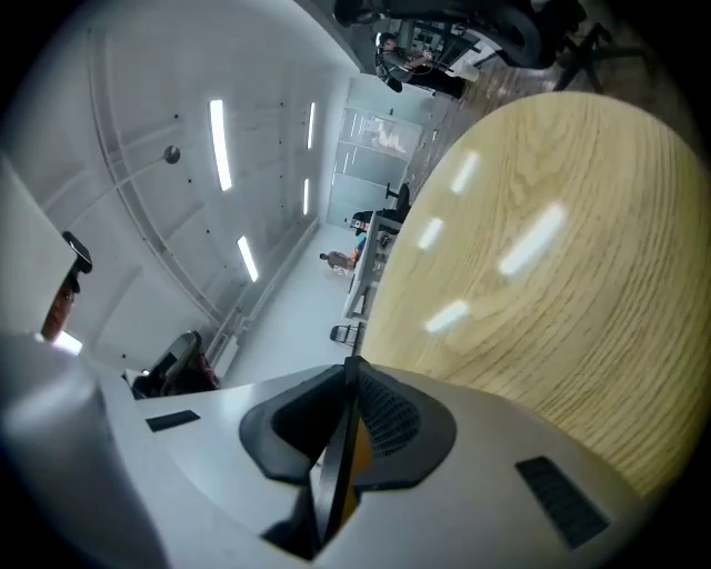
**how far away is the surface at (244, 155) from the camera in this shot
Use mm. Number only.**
2585

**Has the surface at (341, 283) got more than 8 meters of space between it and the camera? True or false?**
False

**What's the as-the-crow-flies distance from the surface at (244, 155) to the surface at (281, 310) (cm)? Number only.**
387.6

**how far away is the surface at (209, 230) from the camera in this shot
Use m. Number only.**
2.528

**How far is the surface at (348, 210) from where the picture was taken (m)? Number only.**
5.855

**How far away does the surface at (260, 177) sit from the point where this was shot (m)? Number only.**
3.367

